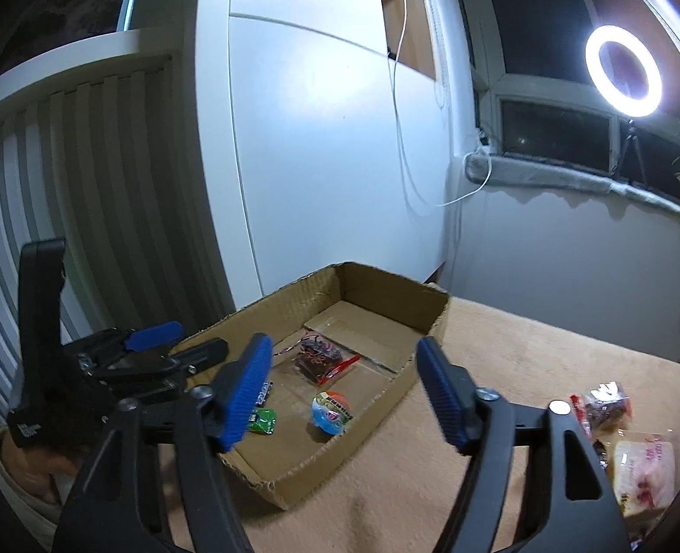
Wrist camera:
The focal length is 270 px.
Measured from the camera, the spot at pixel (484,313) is 33.1 cm away.
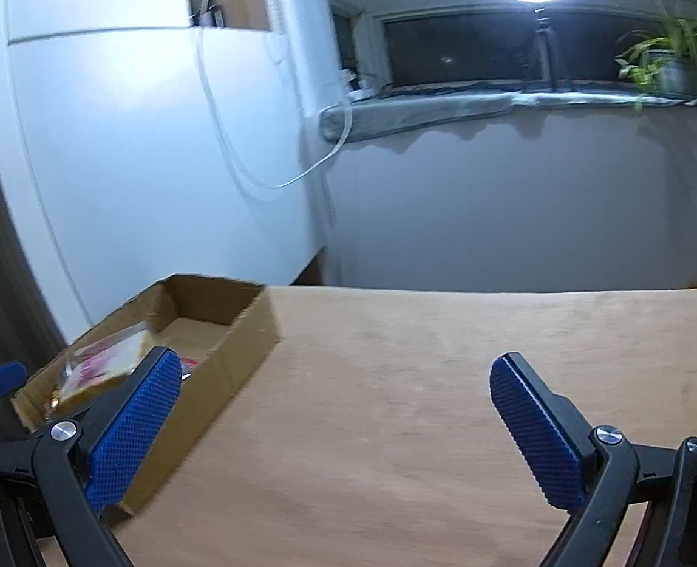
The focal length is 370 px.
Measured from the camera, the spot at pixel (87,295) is 33.8 cm away.
